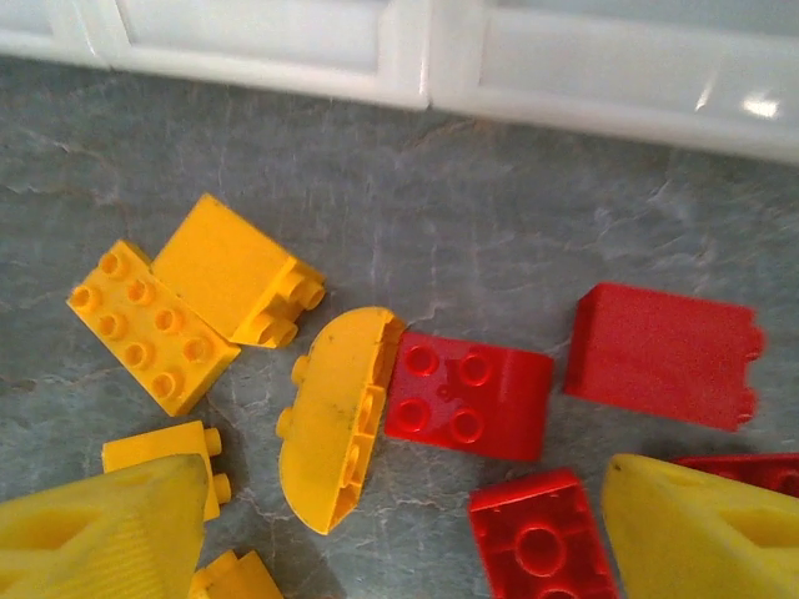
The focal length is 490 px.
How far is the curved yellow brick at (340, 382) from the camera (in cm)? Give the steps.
Physical size ~ 6.1 cm
Endpoints: (302, 521), (362, 308)
Size in the image = sqrt((362 - 302)**2 + (521 - 308)**2) = 221 px
Distance = focal length * physical size / size in the image = 490 * 6.1 / 221 = 13.5 cm
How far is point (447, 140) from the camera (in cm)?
17.8
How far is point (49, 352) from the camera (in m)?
0.19
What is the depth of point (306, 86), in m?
0.16
